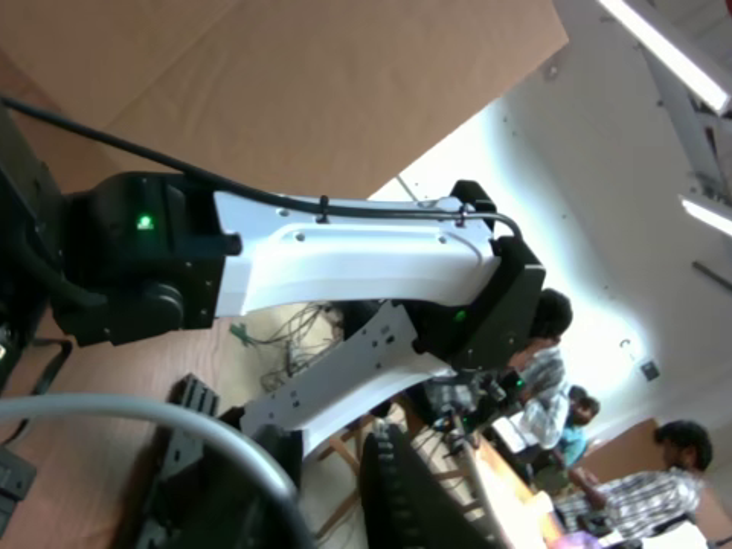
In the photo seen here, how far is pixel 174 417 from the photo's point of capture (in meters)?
0.089

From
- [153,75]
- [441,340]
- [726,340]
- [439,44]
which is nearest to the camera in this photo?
[441,340]

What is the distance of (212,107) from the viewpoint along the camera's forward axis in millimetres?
852

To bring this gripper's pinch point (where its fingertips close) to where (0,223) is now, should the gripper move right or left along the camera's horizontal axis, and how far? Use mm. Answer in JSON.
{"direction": "left", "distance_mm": 146}

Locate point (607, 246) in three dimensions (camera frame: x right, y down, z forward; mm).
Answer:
(2076, -244, 4411)

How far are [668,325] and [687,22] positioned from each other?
292.5cm

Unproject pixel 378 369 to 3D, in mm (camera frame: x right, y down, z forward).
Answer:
(10, 77, 401)

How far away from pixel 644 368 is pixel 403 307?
215.79 inches

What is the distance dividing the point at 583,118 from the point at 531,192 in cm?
66.0

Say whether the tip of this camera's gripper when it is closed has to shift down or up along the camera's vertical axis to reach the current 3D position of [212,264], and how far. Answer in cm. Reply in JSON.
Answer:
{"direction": "up", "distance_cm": 3.9}

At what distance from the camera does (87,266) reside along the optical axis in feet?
0.765

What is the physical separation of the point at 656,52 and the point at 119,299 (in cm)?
337.2

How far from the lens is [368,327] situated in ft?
1.388

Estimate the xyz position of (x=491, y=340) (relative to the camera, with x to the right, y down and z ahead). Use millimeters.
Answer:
(91, 49, 370)

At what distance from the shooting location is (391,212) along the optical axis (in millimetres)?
315

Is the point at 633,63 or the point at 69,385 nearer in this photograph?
the point at 69,385

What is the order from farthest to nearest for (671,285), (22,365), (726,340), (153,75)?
(726,340) > (671,285) > (153,75) > (22,365)

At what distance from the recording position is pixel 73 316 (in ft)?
0.719

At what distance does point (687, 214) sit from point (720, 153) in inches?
39.04

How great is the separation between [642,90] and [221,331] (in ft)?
13.075

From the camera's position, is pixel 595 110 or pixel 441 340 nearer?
pixel 441 340

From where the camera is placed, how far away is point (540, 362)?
1912mm

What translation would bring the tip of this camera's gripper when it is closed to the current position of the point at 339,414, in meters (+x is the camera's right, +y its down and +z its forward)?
(-0.016, 0.085, 0.328)

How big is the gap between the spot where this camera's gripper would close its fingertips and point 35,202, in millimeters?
192

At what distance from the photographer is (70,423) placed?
0.490 metres

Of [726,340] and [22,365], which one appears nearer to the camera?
[22,365]

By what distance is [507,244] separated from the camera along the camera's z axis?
1.089 ft
